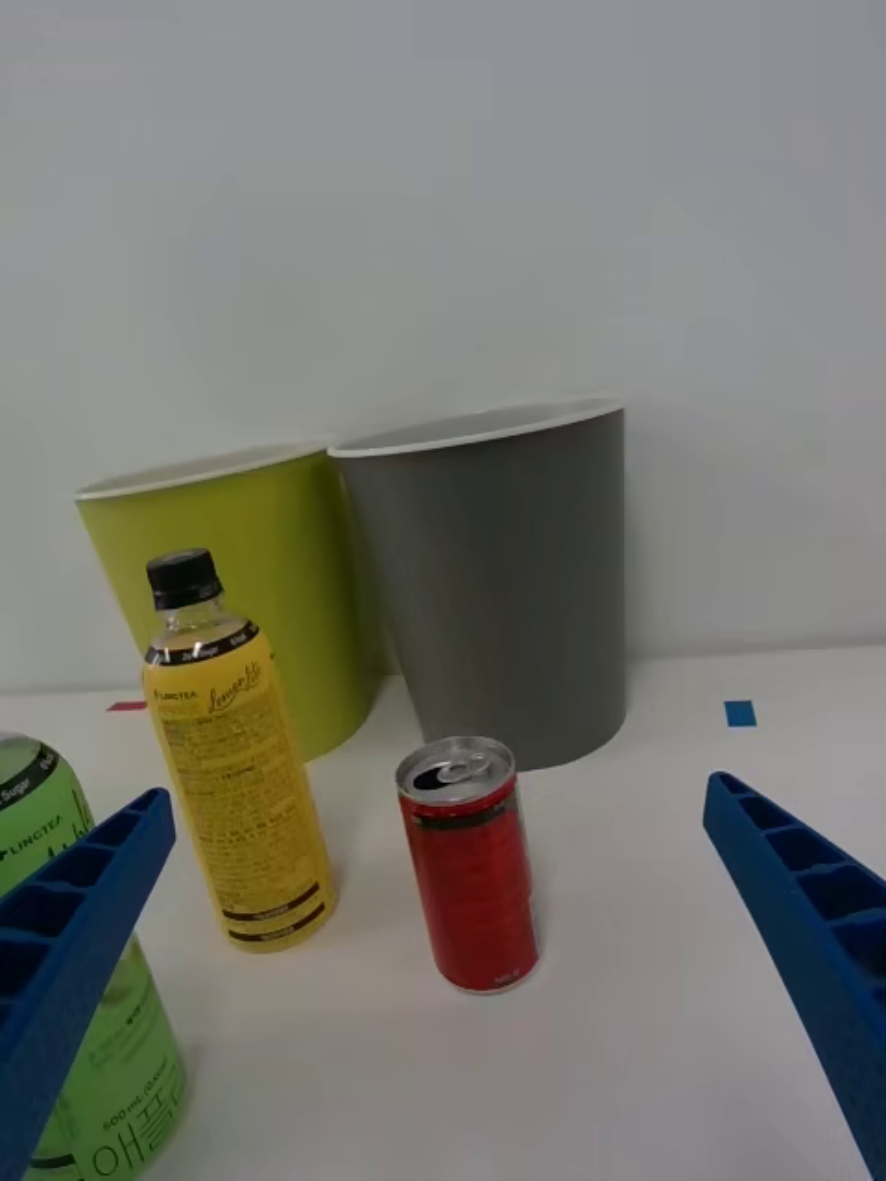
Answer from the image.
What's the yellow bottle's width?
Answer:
0.061m
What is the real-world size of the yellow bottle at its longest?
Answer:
0.207m
